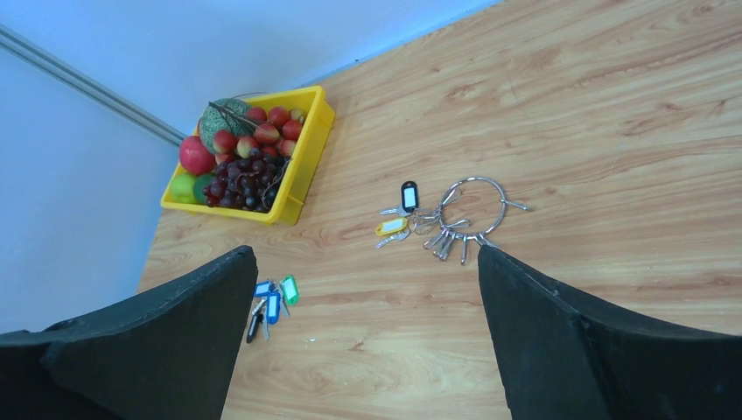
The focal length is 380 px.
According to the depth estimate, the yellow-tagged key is 0.51 m from the camera.
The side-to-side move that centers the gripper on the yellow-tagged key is 0.04 m to the right.
